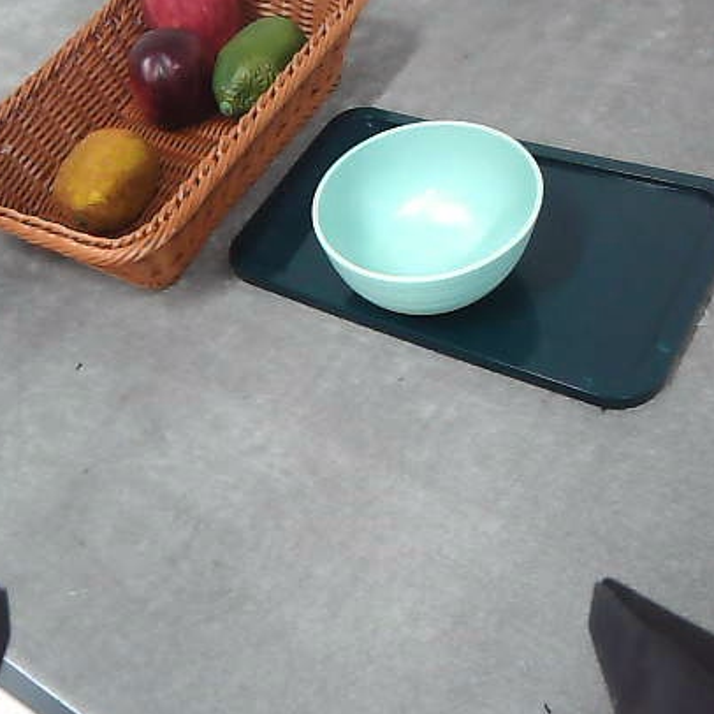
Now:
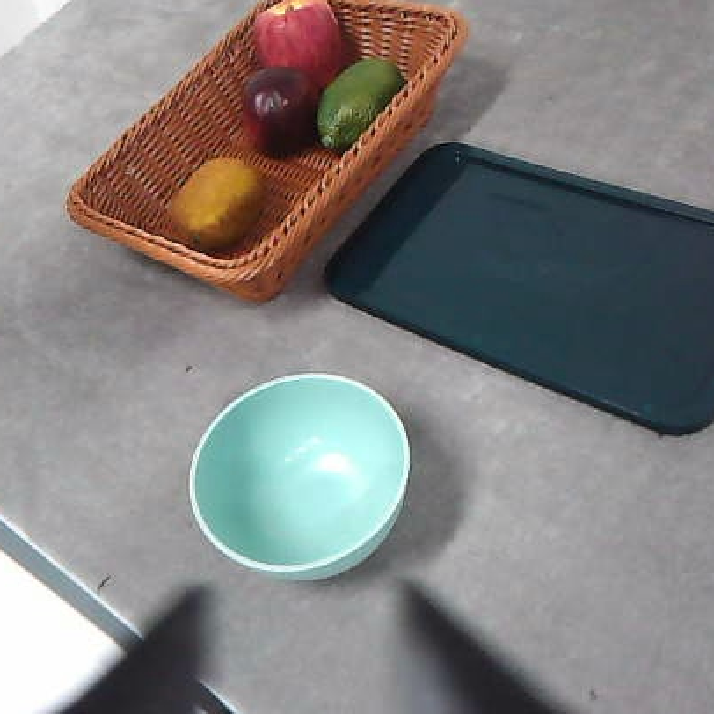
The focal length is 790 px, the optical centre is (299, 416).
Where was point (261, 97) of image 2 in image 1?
[148, 61]
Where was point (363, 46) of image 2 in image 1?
[262, 8]
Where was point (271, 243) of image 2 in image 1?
[162, 218]
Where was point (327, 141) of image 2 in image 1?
[225, 107]
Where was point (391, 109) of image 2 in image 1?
[292, 68]
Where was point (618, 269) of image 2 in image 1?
[547, 233]
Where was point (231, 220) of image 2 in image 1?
[119, 197]
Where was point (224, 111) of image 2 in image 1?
[112, 82]
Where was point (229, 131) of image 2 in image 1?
[119, 103]
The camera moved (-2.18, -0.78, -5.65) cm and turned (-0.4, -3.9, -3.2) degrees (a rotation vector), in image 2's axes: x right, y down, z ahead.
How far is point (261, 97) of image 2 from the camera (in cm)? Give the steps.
In image 1: (148, 61)
Lens distortion: small
Without the rotation = (148, 61) rotated by (0.4, 3.9, 3.2) degrees = (223, 52)
Shift in y = 52 - 97 = -45 px
Pixels from centre = 52 - 416 = -364 px
Depth = (focal length × move down - pixels from centre × move ahead) / shift = (790 × (-0.78) - (-364) × (-5.65)) / (-45) = (-616.2 - 2056.6) / (-45) = -2672.8 / (-45) = 59.4 cm
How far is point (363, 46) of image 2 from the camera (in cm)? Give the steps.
In image 1: (262, 8)
Lens distortion: small
Without the rotation = (262, 8) rotated by (0.4, 3.9, 3.2) degrees = (339, 1)
Shift in y = 1 - 46 = -45 px
Pixels from centre = 1 - 416 = -415 px
Depth = (focal length × move down - pixels from centre × move ahead) / shift = (790 × (-0.78) - (-415) × (-5.65)) / (-45) = (-616.2 - 2344.75) / (-45) = -2960.95 / (-45) = 65.8 cm
